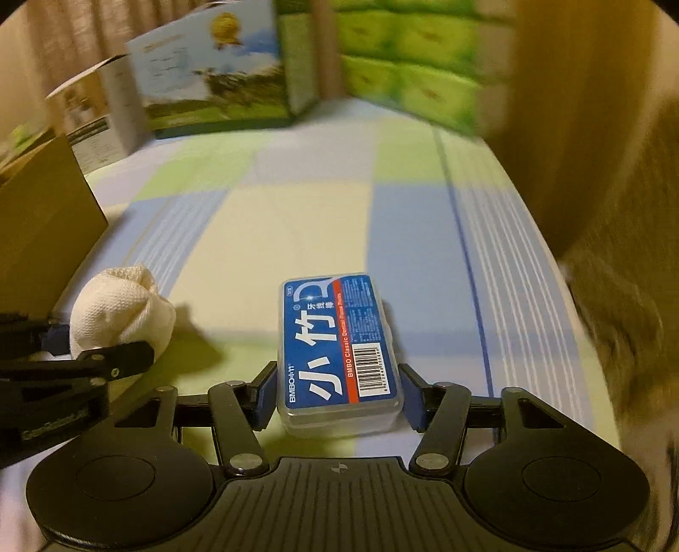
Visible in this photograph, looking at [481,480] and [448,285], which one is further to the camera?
[448,285]

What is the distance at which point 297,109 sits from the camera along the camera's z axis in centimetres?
40.2

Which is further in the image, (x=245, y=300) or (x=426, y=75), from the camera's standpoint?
(x=426, y=75)

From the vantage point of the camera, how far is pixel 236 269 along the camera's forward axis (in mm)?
233

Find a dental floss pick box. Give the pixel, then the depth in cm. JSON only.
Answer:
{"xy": [338, 355], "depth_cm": 12.9}

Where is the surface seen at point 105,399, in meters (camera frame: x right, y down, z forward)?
(-0.097, 0.044, 0.102)

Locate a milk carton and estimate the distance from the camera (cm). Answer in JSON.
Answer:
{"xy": [212, 68], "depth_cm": 33.6}

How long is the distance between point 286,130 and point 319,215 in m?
0.21

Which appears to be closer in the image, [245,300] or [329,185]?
[245,300]

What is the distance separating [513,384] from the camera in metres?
0.16

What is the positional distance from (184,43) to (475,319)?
1.615 feet

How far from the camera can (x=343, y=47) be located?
404 millimetres

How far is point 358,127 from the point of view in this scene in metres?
0.39

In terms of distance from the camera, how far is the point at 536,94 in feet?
1.33

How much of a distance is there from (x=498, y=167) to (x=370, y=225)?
185mm

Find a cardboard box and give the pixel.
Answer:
(43, 221)

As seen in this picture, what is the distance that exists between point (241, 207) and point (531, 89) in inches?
20.91

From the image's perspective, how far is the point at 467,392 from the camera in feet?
0.29

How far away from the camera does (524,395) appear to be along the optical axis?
0.08m

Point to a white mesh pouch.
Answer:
[121,316]

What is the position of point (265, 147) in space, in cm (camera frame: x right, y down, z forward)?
(-9.1, -18.6, 36.6)
